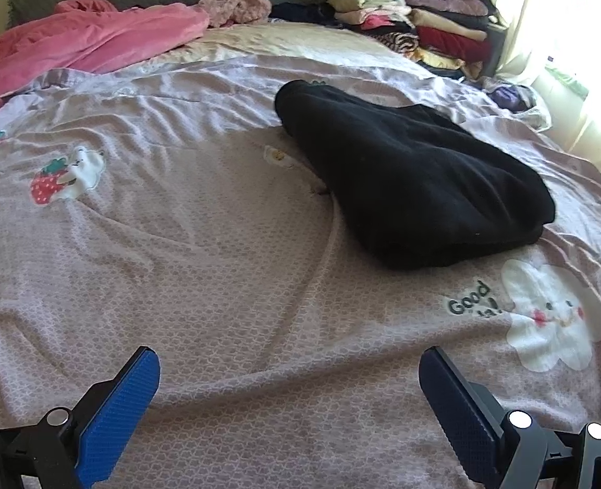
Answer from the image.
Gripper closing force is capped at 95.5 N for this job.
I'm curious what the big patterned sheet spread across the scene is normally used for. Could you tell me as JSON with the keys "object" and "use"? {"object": "bedspread", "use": "covering a bed"}
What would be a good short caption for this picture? Gripper facing laundry on a bed
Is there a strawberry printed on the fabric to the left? Yes, there is.
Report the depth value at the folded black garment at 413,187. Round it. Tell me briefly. Roughly 18 cm.
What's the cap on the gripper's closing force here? 95.5 N
